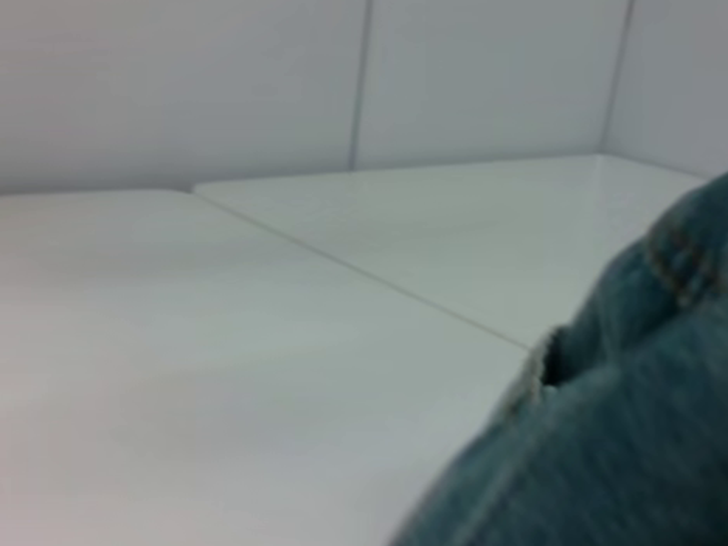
> closer one? point (x=495, y=359) / point (x=25, y=387)
point (x=25, y=387)
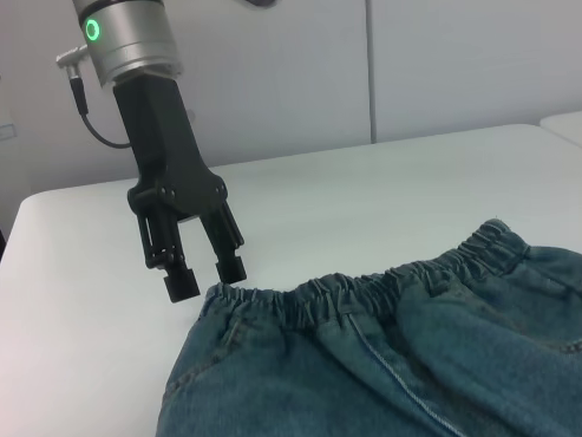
> closer one? point (x=293, y=304) / point (x=187, y=36)
point (x=293, y=304)
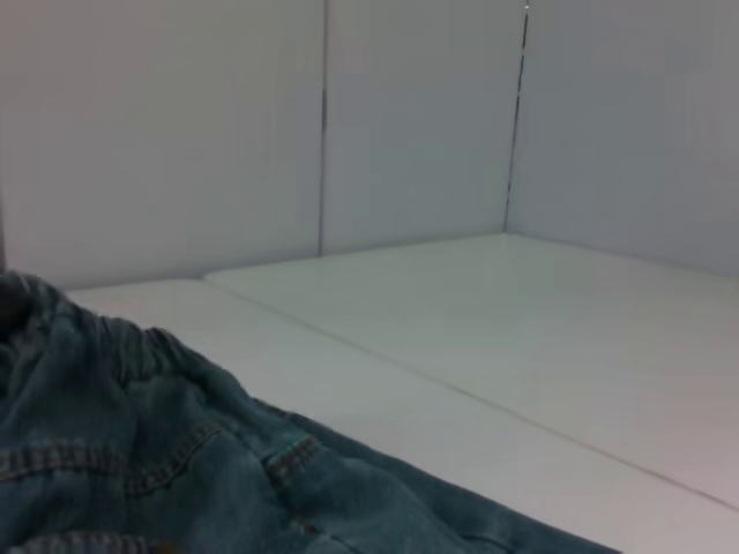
> closer one? point (x=276, y=51) / point (x=627, y=107)
point (x=276, y=51)
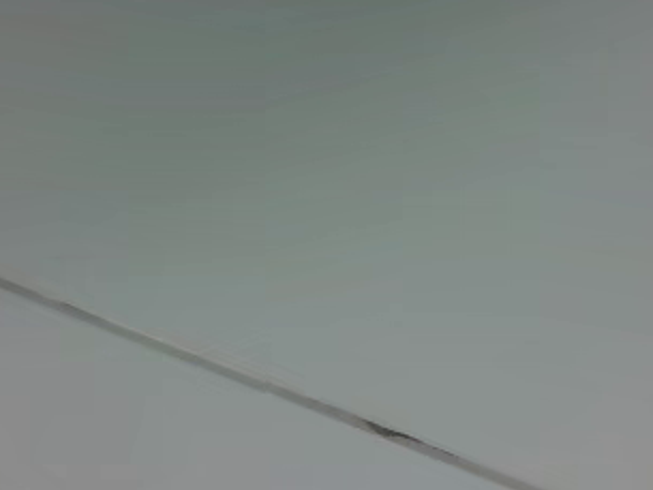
> closer one? point (x=519, y=170) / point (x=647, y=377)
point (x=647, y=377)
